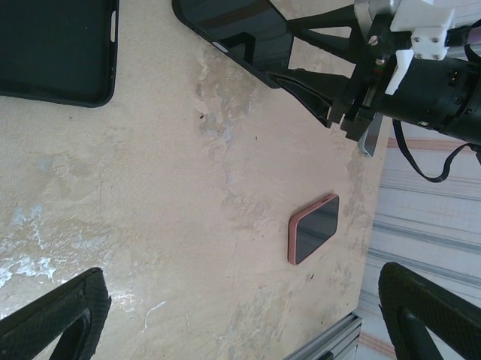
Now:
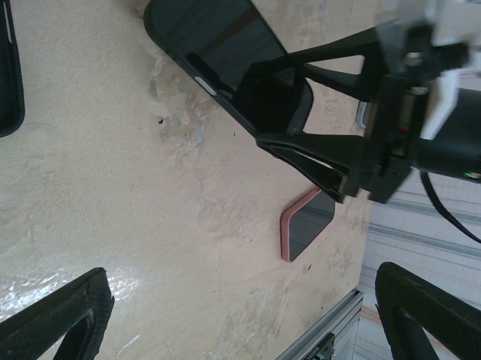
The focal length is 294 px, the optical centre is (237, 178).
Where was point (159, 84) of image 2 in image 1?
[203, 87]
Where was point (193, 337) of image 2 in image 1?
[207, 317]
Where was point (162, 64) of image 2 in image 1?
[207, 71]
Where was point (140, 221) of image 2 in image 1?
[177, 197]
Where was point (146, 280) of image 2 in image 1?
[175, 251]
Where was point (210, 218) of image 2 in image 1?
[231, 208]
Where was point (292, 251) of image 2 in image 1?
[298, 254]
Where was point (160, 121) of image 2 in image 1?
[201, 117]
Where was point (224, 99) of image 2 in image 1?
moved
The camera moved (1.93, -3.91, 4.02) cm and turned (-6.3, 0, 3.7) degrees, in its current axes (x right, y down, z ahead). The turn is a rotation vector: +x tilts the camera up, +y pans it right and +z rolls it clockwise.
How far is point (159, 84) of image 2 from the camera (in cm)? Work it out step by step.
Same point in image 1: (203, 87)
Lens distortion: small
Corrected for the turn = (203, 87) rotated by (6.3, 0, -3.7) degrees = (194, 53)
Shift in x = 194 - 159 = 35 px
Pixels from centre = 194 - 237 = -43 px
Depth = (focal length * move right - pixels from centre * move ahead) / shift = (294 * 1.93 - (-43) * 4.02) / 35 = (567.42 - (-172.86)) / 35 = 740.28 / 35 = 21.2 cm
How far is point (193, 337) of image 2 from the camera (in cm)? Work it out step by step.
Same point in image 1: (207, 317)
Lens distortion: small
Corrected for the turn = (207, 317) rotated by (6.3, 0, -3.7) degrees = (216, 281)
Shift in y = 281 - 337 = -56 px
Pixels from centre = 281 - 178 = 103 px
Depth = (focal length * move down - pixels from centre * move ahead) / shift = (294 * (-3.91) - 103 * 4.02) / (-56) = (-1149.54 - 414.06) / (-56) = -1563.6 / (-56) = 27.9 cm
